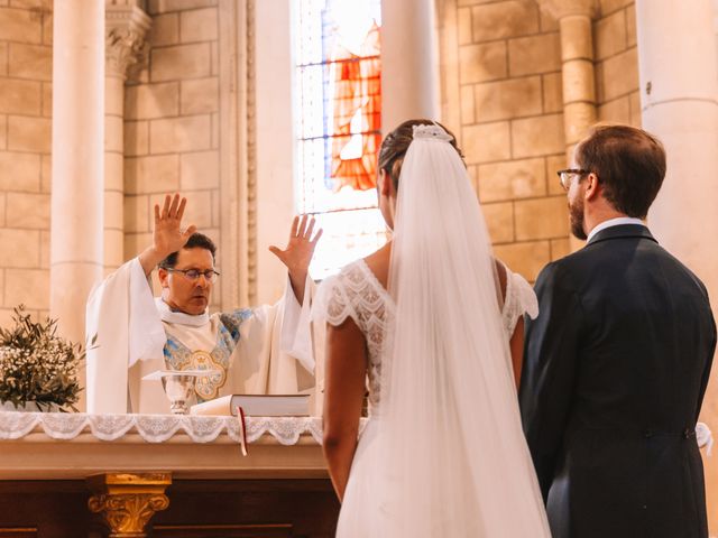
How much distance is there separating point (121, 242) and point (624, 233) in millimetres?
8682

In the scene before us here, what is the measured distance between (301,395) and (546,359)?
1.48 meters

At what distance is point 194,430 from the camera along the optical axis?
13.6 ft

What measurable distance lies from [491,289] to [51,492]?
226cm

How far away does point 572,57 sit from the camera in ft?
34.2

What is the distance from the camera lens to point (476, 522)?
2.90m

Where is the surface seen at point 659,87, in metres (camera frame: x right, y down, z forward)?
(1.77, -1.07, 7.28)

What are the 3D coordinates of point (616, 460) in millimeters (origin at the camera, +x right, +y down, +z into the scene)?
(654, 486, 3139)

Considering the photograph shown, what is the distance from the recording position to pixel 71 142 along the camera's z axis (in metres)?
9.16

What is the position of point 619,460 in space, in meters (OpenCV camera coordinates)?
(0.66, 0.49, 3.14)

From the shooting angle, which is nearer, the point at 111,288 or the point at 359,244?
the point at 111,288

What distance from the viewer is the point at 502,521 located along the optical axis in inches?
114

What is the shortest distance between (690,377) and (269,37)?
9.04 m

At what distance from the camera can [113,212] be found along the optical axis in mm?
11469

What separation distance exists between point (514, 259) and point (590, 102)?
4.82 ft

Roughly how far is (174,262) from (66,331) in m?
2.95

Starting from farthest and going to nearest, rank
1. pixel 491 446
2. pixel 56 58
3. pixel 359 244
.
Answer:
1. pixel 359 244
2. pixel 56 58
3. pixel 491 446

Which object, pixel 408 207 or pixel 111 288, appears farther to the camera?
pixel 111 288

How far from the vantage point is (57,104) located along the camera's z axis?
9.26m

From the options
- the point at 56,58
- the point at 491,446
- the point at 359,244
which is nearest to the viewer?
the point at 491,446

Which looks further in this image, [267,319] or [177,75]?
[177,75]

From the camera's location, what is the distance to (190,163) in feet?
38.1

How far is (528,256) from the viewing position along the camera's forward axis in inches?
415
